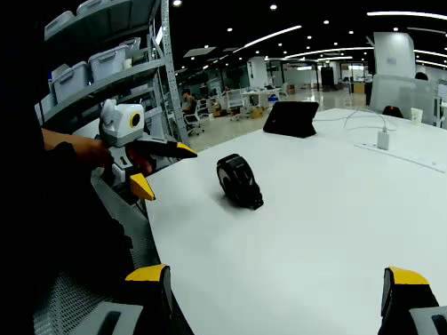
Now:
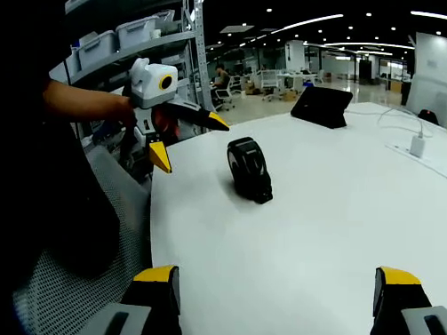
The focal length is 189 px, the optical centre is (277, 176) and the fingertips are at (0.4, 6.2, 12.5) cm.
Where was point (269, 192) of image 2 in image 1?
[259, 199]
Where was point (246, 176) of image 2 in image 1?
[238, 187]
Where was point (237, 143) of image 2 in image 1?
[226, 160]
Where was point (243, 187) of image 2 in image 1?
[237, 197]
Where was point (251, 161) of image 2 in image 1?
[241, 173]
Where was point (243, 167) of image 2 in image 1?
[234, 180]
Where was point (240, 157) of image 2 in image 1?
[231, 172]
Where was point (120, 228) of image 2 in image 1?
[131, 250]
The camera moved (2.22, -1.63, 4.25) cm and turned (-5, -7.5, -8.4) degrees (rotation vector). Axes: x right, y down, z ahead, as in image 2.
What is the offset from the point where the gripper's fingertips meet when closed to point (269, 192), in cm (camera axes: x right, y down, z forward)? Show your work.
In image 1: (259, 199)
Lens distortion: small
With the camera's turn undone = (259, 199) rotated by (5, 7.5, 8.4) degrees = (282, 181)
Parallax in x = 282 - 269 = 13 px
Pixels from centre = 282 - 277 = 5 px
Depth = (focal length * move right - pixels from centre * move ahead) / parallax = (189 * 2.22 - 5 * 4.25) / 13 = (419.58 - 21.25) / 13 = 398.33 / 13 = 30.6 cm
Right of the camera = (x - centre x) * depth / focal length = (269 - 277) * 30.6 / 189 = -1.3 cm
Down from the camera = (y - centre y) * depth / focal length = (192 - 176) * 30.6 / 189 = 2.6 cm
From the fingertips = (right, down, depth) - fingertips = (-1.3, 2.6, 30.6) - (0.4, 6.2, 12.5) = (-1.7, -3.6, 18.1) cm
Would closing now pinch that exact spot? no
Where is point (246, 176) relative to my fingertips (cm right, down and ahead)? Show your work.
In image 1: (238, 187)
Lens distortion: small
With the camera's turn undone = (238, 187) rotated by (5, 7.5, 8.4) degrees = (263, 167)
Parallax in x = 263 - 246 = 17 px
Pixels from centre = 263 - 277 = -14 px
Depth = (focal length * move right - pixels from centre * move ahead) / parallax = (189 * 2.22 - (-14) * 4.25) / 17 = (419.58 - (-59.5)) / 17 = 479.08 / 17 = 28.2 cm
Right of the camera = (x - centre x) * depth / focal length = (246 - 277) * 28.2 / 189 = -4.6 cm
Down from the camera = (y - centre y) * depth / focal length = (176 - 176) * 28.2 / 189 = 0.0 cm
From the fingertips = (right, down, depth) - fingertips = (-4.6, 0.0, 28.2) - (0.4, 6.2, 12.5) = (-5.0, -6.2, 15.7) cm
Would closing now pinch that exact spot? no
